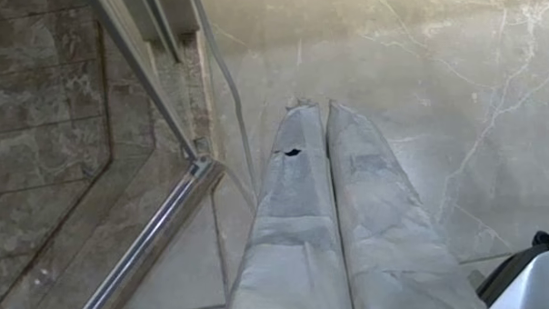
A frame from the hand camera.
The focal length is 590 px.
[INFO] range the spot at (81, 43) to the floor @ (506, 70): 56.1 centimetres.
